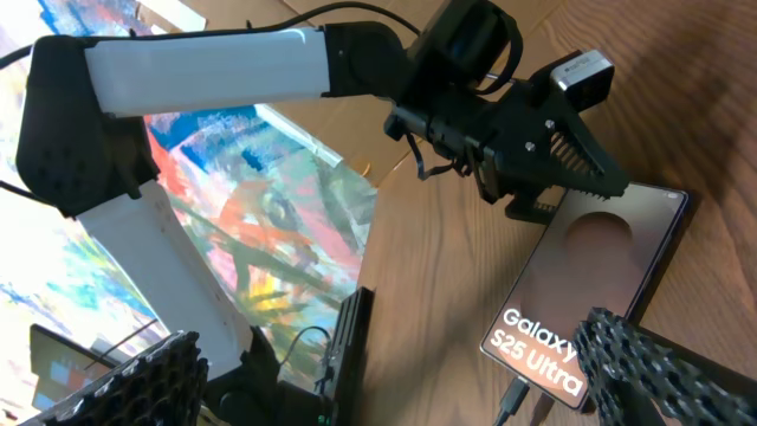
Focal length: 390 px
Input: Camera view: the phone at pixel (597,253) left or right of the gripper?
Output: Right for the phone at pixel (597,253).
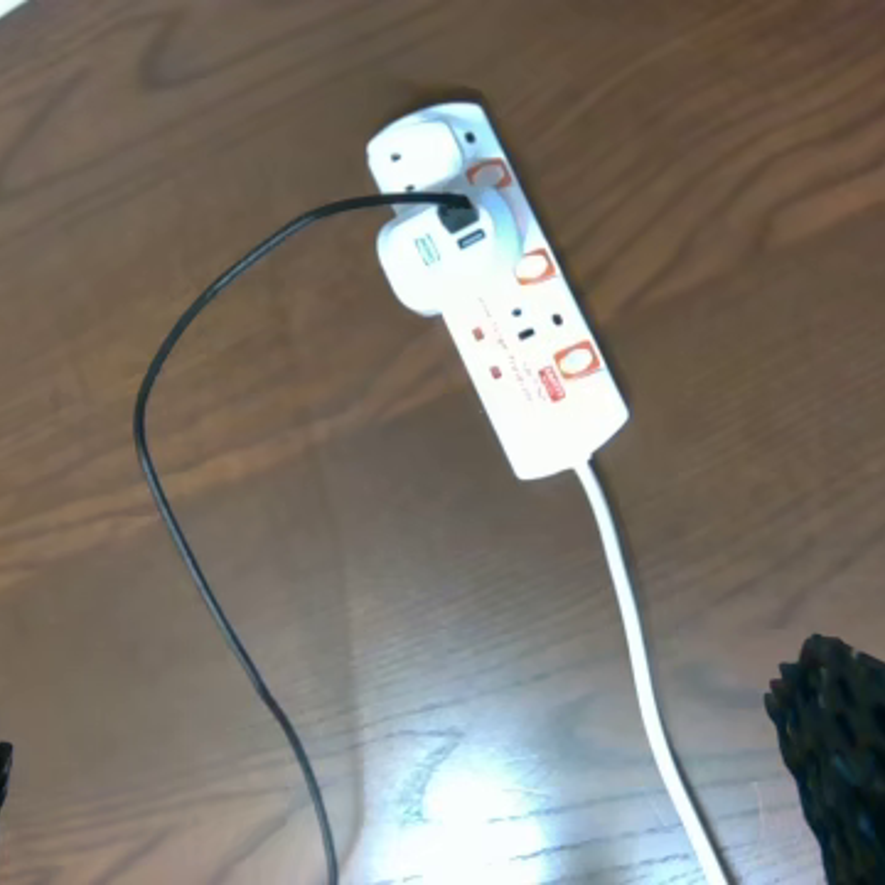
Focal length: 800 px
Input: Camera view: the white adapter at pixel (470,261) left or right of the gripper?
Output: Right for the white adapter at pixel (470,261).
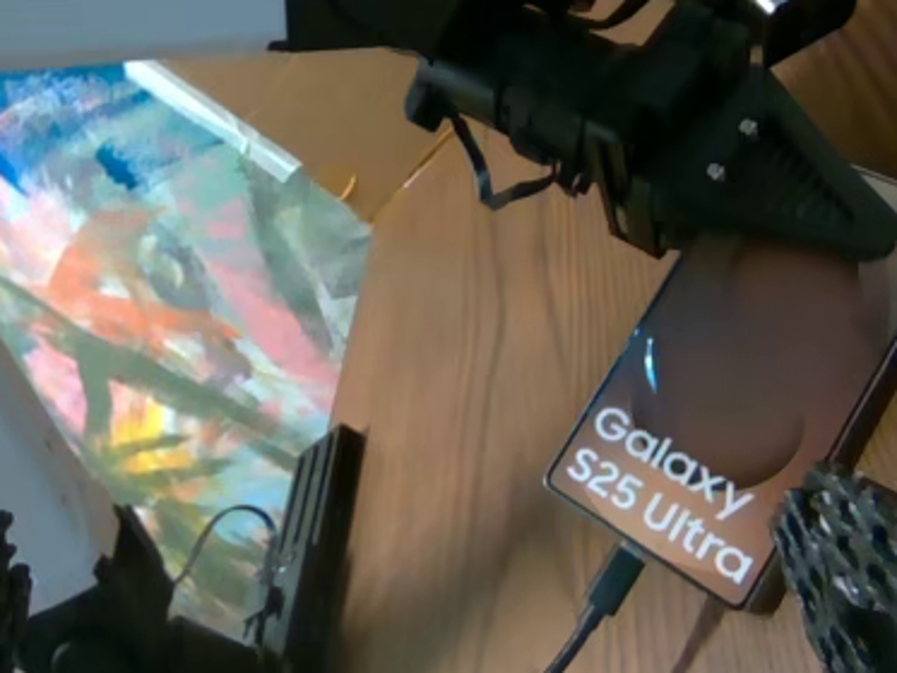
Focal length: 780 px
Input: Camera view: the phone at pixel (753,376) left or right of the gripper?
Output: Right for the phone at pixel (753,376).
